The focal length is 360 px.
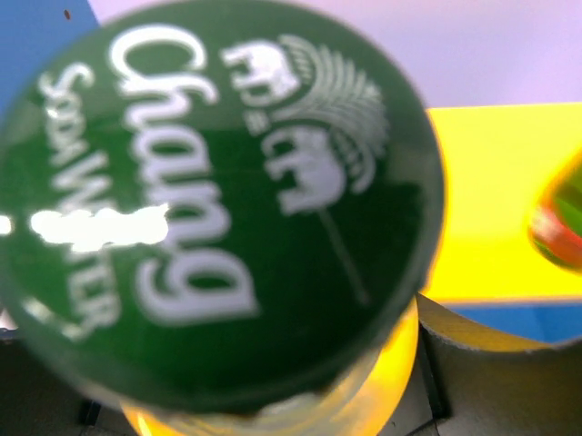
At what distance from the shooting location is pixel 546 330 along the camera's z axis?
0.486m

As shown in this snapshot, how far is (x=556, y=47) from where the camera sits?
42.1cm

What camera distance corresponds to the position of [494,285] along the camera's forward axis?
258 mm

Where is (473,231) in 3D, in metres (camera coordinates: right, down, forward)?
(0.147, 0.009, 0.282)

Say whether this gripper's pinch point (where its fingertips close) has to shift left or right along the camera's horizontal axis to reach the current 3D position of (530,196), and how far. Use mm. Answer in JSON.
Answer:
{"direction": "right", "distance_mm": 209}

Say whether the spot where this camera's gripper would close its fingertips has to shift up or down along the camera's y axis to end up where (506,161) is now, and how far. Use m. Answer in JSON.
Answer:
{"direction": "up", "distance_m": 0.071}

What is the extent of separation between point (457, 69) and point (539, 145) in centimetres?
17.3

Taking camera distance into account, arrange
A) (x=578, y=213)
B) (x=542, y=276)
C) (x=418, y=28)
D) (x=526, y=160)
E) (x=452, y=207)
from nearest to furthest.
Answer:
(x=578, y=213), (x=542, y=276), (x=452, y=207), (x=526, y=160), (x=418, y=28)

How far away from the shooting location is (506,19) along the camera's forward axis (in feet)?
1.299

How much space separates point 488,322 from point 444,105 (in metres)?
0.312

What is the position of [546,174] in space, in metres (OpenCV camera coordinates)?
(0.224, -0.040, 0.307)

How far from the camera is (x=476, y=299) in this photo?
10.01 inches

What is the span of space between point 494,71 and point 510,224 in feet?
0.872

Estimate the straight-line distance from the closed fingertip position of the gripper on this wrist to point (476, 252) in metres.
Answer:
0.194

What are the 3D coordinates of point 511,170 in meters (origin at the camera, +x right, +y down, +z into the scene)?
(0.196, -0.044, 0.312)

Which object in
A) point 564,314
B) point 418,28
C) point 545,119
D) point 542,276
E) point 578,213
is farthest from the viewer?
point 564,314

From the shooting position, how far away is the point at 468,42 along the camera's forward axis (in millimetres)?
418

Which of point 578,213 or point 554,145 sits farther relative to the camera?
point 554,145

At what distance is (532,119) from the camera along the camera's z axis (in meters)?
0.344

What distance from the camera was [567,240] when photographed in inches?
9.79

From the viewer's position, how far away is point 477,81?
0.459 meters

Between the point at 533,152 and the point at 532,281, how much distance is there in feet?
0.434

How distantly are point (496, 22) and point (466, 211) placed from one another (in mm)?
257

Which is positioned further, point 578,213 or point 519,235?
point 519,235

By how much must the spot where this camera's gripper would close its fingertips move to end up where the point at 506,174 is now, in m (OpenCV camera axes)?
(0.197, -0.058, 0.161)

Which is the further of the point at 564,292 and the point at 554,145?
the point at 554,145

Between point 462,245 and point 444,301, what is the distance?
4.9 cm
